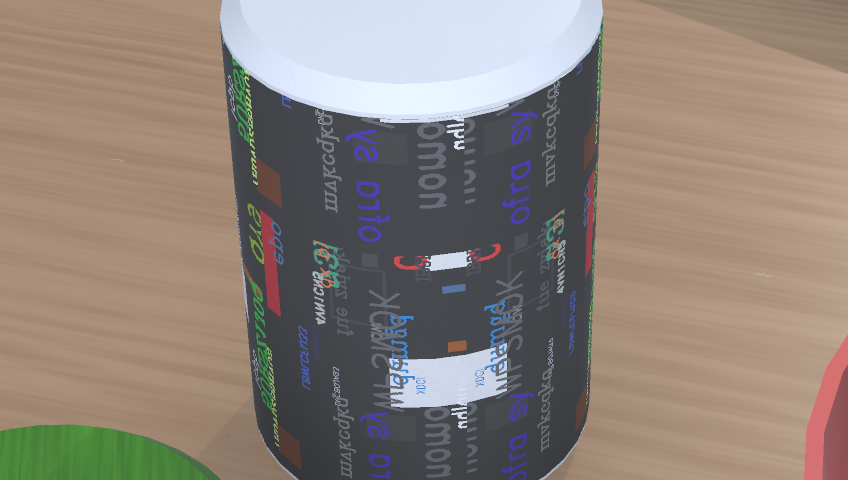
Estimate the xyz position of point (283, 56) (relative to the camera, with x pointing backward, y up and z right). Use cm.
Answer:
(-40.4, 3.4, -2.6)

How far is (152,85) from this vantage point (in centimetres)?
59.5

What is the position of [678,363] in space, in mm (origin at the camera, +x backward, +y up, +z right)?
(-501, -28, 58)

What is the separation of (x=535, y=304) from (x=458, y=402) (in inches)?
1.01

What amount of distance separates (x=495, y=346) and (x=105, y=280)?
0.132 metres

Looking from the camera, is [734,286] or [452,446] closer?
[452,446]

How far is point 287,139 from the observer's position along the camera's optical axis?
409mm

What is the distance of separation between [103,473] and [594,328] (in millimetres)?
135

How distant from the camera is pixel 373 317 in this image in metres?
0.426

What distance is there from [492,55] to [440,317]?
54 mm

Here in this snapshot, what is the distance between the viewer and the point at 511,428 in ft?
1.476

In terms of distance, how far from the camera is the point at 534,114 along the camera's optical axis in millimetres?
405

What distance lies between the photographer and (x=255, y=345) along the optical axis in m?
0.460

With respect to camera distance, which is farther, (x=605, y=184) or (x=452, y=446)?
(x=605, y=184)

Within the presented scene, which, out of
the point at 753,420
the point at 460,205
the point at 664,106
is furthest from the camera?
the point at 664,106

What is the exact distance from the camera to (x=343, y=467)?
454 mm

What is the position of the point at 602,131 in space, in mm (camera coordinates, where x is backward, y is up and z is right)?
(-574, 28, 47)

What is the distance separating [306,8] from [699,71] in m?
0.203

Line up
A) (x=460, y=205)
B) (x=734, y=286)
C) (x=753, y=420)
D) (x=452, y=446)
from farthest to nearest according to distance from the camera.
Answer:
(x=734, y=286)
(x=753, y=420)
(x=452, y=446)
(x=460, y=205)

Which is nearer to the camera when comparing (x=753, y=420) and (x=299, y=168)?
(x=299, y=168)

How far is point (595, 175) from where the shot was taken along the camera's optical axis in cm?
44.0

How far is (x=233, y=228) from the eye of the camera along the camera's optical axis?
0.544 meters

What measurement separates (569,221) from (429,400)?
46 millimetres
